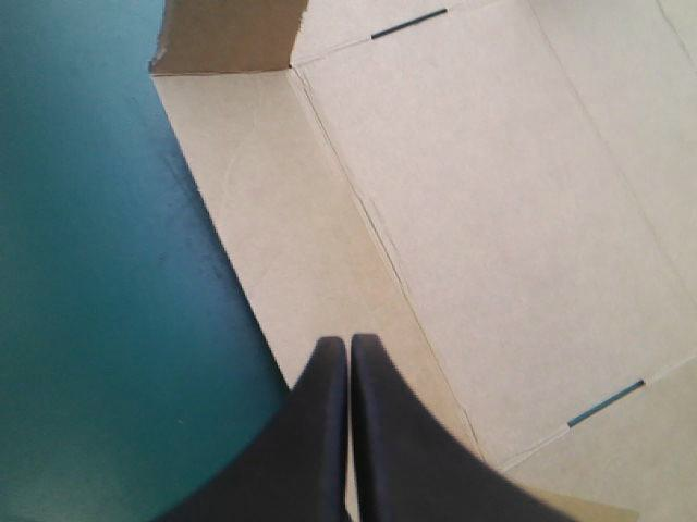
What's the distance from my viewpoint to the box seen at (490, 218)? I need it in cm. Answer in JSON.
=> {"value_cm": 35.5}
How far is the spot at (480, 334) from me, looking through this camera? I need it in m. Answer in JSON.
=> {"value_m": 0.340}
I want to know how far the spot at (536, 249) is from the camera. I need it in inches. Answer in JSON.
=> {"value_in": 14.0}
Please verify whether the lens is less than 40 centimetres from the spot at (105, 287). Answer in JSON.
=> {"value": true}
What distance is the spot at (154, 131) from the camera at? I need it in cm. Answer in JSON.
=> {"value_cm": 34.5}
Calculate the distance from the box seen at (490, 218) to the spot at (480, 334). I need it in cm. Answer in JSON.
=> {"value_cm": 7.6}
